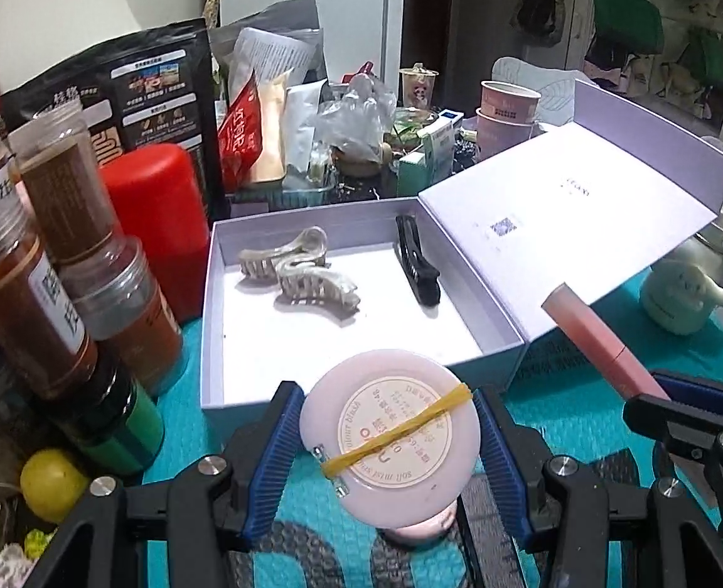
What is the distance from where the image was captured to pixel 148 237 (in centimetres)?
28.2

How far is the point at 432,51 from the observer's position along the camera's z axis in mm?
3208

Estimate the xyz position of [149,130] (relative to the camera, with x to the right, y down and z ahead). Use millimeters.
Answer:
(-226, -170, 337)

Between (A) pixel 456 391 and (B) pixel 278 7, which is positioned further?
(B) pixel 278 7

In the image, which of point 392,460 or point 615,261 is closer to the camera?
point 392,460

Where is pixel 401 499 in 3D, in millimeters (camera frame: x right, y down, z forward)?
(11, 58, 98)

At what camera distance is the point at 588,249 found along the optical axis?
0.889ft

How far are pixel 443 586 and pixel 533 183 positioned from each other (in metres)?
0.352

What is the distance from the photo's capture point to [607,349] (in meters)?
0.133

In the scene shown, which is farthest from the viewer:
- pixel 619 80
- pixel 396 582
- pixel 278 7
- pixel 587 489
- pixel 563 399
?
pixel 619 80

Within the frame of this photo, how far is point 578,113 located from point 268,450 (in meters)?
0.473

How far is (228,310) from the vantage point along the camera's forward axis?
14.00 inches

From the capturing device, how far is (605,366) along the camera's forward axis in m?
0.134

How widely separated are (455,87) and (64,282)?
3.855 meters

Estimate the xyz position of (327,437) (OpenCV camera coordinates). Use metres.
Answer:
(-0.010, 0.043, 0.109)

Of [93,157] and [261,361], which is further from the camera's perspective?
[261,361]

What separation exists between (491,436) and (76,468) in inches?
10.57

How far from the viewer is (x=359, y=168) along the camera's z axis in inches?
23.28

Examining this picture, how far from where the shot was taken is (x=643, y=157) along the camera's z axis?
29.9 centimetres

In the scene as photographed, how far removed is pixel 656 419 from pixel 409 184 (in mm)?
444

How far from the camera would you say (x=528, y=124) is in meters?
0.461

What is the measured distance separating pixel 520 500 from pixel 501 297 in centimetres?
23.1

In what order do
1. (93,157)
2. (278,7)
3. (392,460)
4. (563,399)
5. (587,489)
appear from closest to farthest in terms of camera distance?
(587,489) → (392,460) → (93,157) → (563,399) → (278,7)
